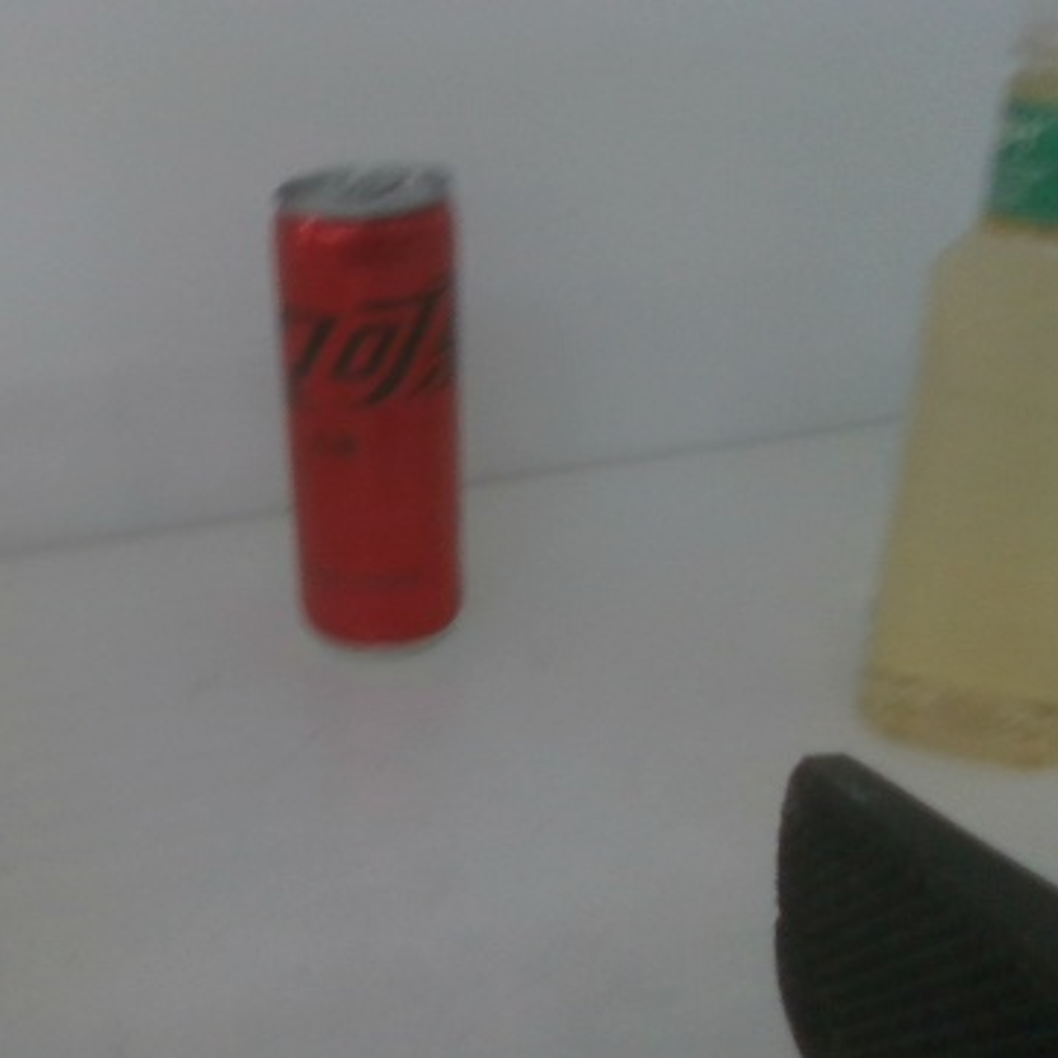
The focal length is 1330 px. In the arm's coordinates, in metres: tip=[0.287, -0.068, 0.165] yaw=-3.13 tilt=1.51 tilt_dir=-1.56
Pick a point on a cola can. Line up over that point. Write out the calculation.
Cola can: at (374, 407)
Spot straight below the gripper: below the image
Error right in the image: about 0.012 m
Error up in the image: about 0.274 m
Image right, in the arm's axes = (cos(yaw), sin(yaw)) = (cos(-3.13), sin(-3.13)) = (-1.000, -0.012)
Image up, in the arm's axes = (-sin(yaw), cos(yaw)) = (0.012, -1.000)
Move = error right * image right + error up * image up = 0.012 * (-1.000, -0.012) + 0.274 * (0.012, -1.000) = (-0.009, -0.274) m
New position = tip + move = (0.287, -0.068) + (-0.009, -0.274) = (0.278, -0.342) m
Distance to move = sqrt((-0.009)^2 + (-0.274)^2) = 0.274 m
Lined up before moving (within 0.02 m)? 0.274 >= 0.02, so no
